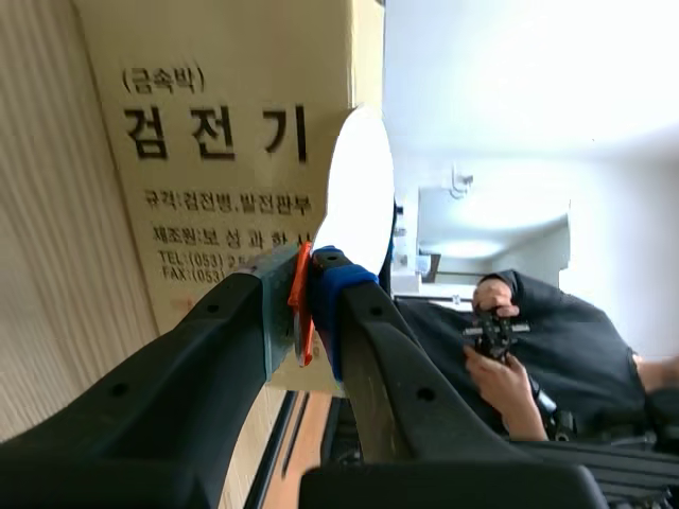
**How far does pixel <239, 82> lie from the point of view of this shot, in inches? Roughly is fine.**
~6in

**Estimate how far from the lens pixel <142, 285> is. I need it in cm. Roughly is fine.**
~20cm

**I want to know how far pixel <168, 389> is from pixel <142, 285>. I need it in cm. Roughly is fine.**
~15cm

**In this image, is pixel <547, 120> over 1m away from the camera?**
yes

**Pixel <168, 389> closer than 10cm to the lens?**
yes

